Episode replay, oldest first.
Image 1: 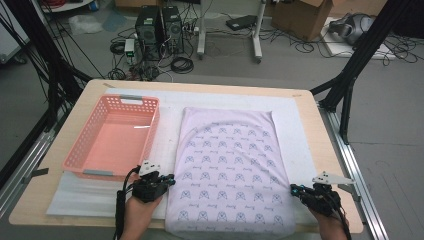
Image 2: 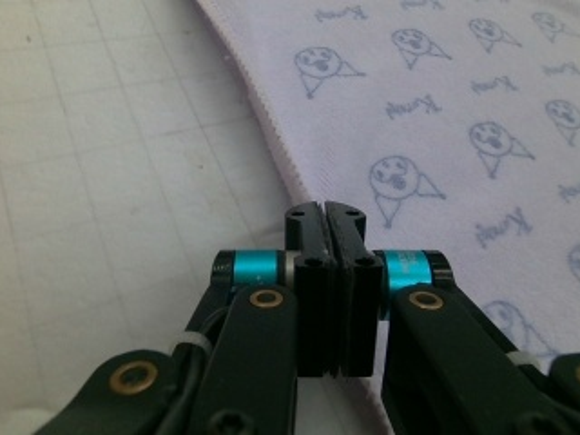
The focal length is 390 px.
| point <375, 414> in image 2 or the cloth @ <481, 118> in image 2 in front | Point <375, 414> in image 2 |
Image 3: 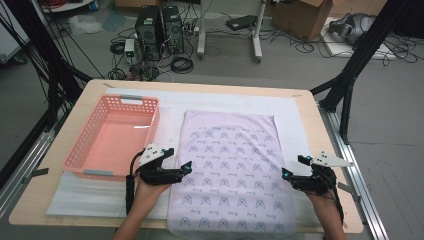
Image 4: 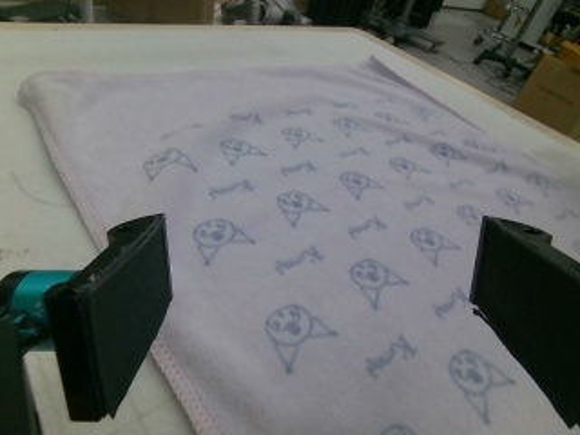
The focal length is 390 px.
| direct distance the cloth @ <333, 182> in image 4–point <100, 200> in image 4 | 14 centimeters |
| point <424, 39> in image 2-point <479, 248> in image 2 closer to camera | Point <479, 248> in image 2 |
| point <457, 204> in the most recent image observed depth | 27 centimeters |
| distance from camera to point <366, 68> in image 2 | 17 centimeters |
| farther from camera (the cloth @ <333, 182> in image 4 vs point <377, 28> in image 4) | Point <377, 28> in image 4 |
